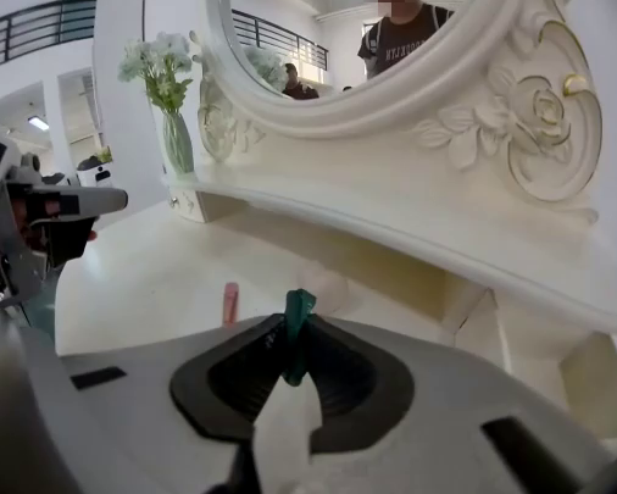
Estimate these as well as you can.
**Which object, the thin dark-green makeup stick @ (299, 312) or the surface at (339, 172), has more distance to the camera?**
The surface at (339, 172) lies farther out.

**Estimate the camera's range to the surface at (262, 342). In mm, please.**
Maybe 83 mm.

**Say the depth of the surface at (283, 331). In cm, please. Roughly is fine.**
It's about 10 cm away.

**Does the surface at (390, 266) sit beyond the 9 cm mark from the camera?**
Yes.

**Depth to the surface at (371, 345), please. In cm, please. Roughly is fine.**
8 cm.

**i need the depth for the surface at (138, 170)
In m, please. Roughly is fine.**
The depth is 0.64 m.

